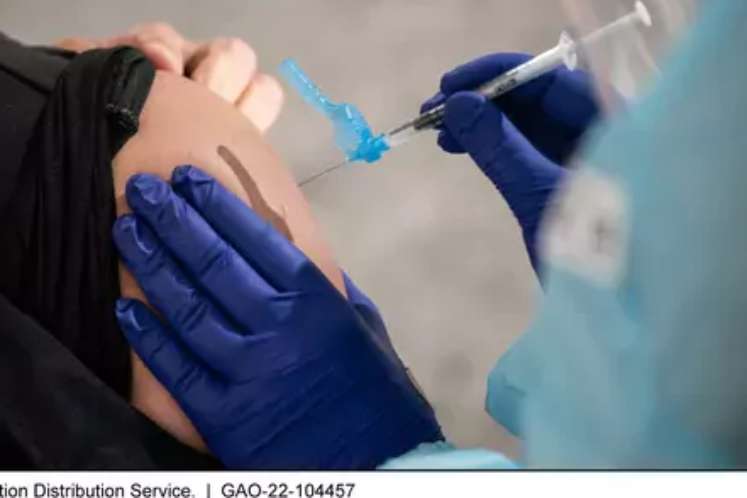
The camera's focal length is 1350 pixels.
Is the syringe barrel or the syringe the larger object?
The syringe.
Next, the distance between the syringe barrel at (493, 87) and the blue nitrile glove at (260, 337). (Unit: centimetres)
14.4 cm.
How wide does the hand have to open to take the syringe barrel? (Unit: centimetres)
0.7 cm.
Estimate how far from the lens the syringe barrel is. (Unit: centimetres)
56.1 cm.
